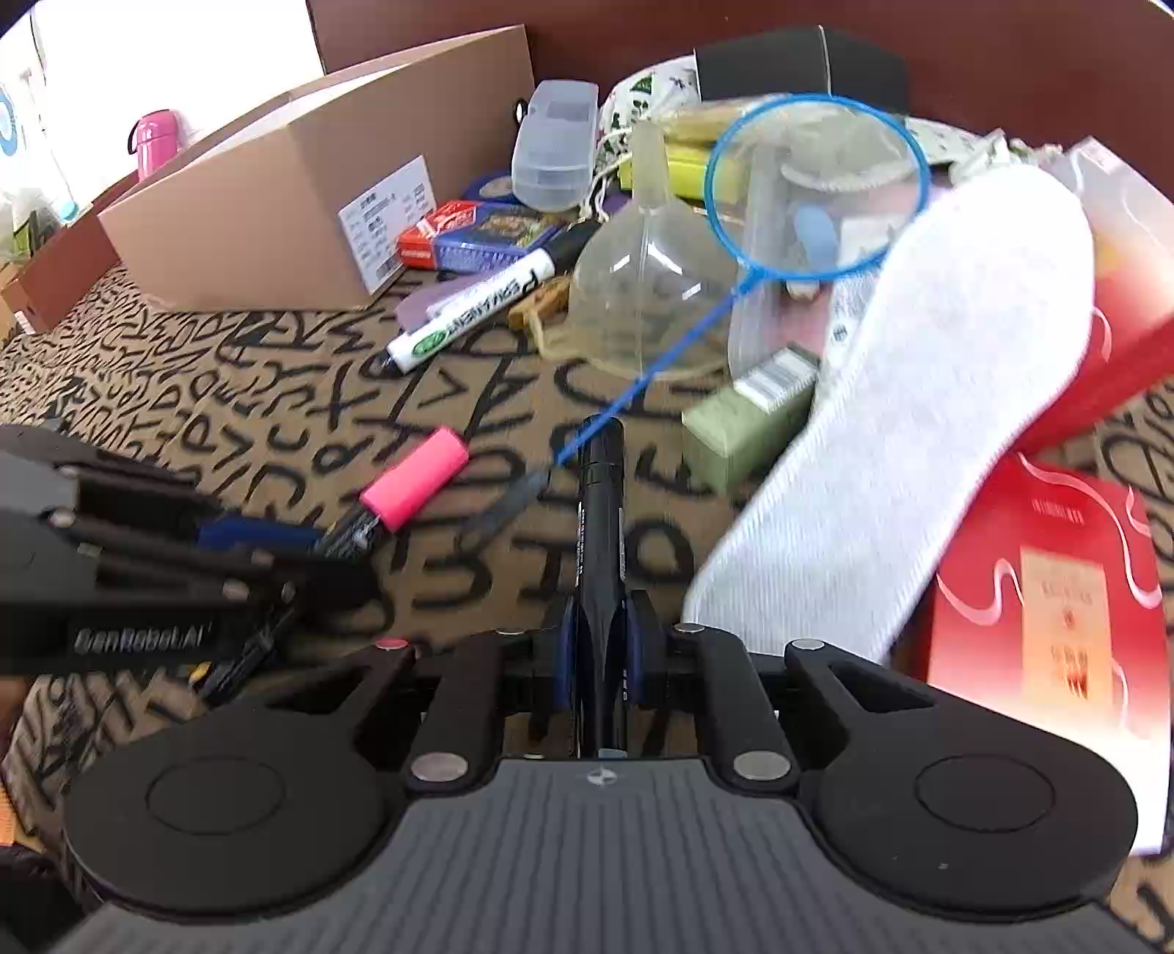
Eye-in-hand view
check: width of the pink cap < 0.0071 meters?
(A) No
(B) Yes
(A)
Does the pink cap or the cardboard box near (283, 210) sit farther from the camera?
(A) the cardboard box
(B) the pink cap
(A)
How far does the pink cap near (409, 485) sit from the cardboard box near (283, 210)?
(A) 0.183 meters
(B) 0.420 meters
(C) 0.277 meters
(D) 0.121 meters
(A)
